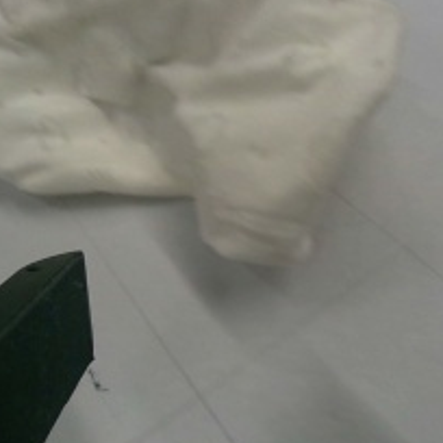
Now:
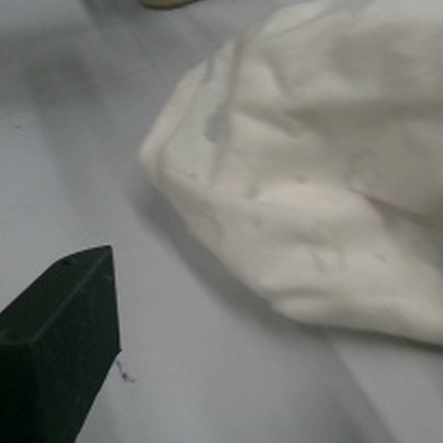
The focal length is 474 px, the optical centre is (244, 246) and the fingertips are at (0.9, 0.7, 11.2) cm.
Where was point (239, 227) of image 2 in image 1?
out of view
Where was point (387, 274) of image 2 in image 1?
[107, 152]
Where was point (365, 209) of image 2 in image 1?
[90, 108]
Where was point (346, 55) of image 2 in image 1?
out of view
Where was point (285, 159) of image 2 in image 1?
[20, 75]
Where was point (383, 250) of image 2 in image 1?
[105, 136]
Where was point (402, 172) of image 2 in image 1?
[102, 71]
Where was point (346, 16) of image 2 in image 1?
out of view
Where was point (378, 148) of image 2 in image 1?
[85, 56]
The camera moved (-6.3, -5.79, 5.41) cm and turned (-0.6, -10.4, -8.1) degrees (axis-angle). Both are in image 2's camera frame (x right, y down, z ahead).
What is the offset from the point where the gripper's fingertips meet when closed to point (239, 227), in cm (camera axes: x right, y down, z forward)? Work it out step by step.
Same point in image 1: out of view, so can't triangulate
Estimated depth ≈ 16.1 cm
Right of the camera = (x - centre x) * depth / focal length = (239 - 244) * 16.1 / 474 = -0.2 cm
Down from the camera = (y - centre y) * depth / focal length = (227 - 246) * 16.1 / 474 = -0.6 cm
From the fingertips = (right, down, depth) - fingertips = (-0.2, -0.6, 16.1) - (0.9, 0.7, 11.2) = (-1.1, -1.3, 4.9) cm
Would the fingertips close on that exact spot? no
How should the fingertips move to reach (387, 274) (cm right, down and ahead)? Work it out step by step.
Same point in image 1: (107, 152)
Lens distortion: small
Without the rotation = (107, 152) rotated by (0.6, 10.4, 8.1) degrees = (210, 138)
Parallax in x = 210 - 387 = -177 px
Pixels from centre = 210 - 244 = -34 px
Depth = (focal length * move right - pixels from centre * move ahead) / parallax = (474 * (-6.3) - (-34) * 5.41) / (-177) = (-2986.2 - (-183.94)) / (-177) = -2802.26 / (-177) = 15.8 cm
Right of the camera = (x - centre x) * depth / focal length = (387 - 244) * 15.8 / 474 = 4.8 cm
Down from the camera = (y - centre y) * depth / focal length = (274 - 246) * 15.8 / 474 = 0.9 cm
From the fingertips = (right, down, depth) - fingertips = (4.8, 0.9, 15.8) - (0.9, 0.7, 11.2) = (3.9, 0.2, 4.6) cm
Would the fingertips close on that exact spot? no
